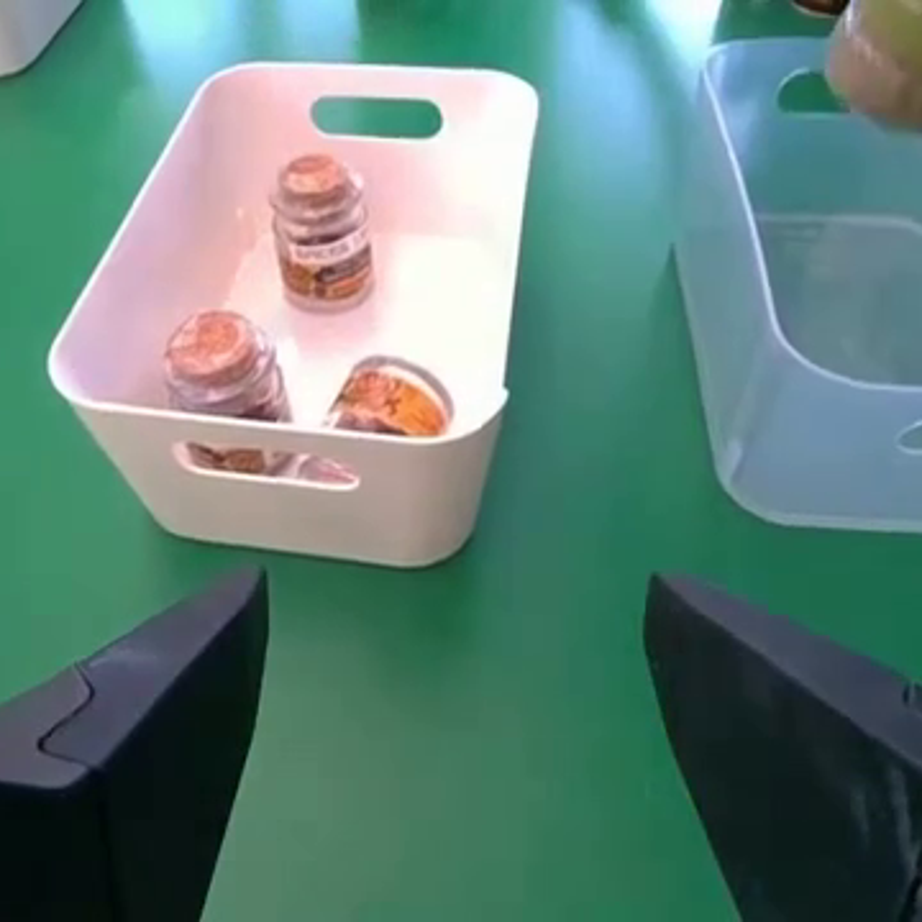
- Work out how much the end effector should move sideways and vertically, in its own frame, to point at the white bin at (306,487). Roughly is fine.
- left: 3 cm, then down: 4 cm
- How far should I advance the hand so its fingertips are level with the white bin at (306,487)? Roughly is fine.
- 14 cm
